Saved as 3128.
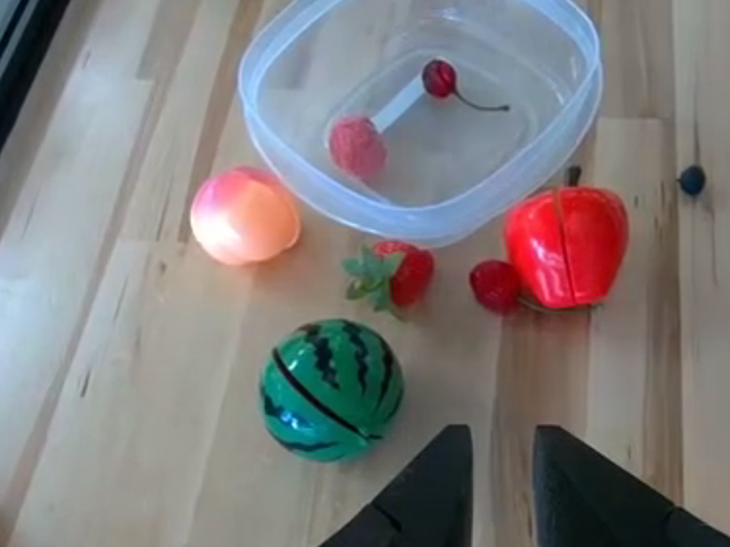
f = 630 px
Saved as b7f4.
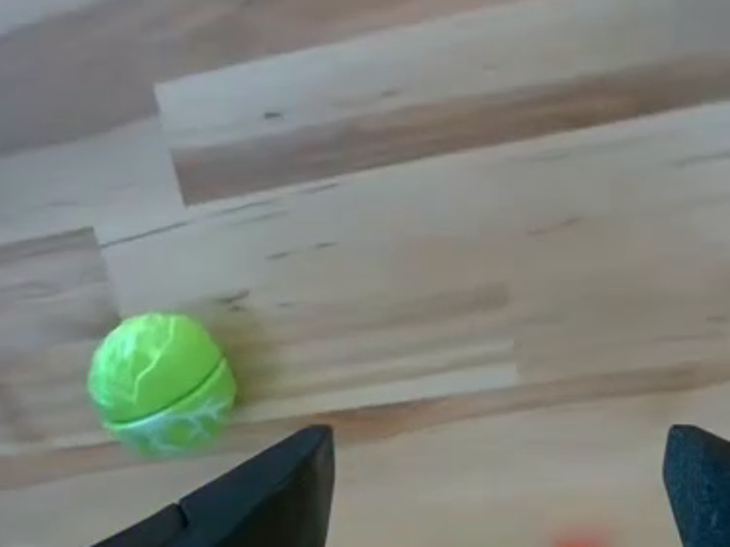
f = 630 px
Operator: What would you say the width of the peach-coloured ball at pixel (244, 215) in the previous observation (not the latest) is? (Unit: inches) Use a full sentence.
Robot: The real-world width of the peach-coloured ball at pixel (244, 215) in the previous observation (not the latest) is close to 2.1 in.
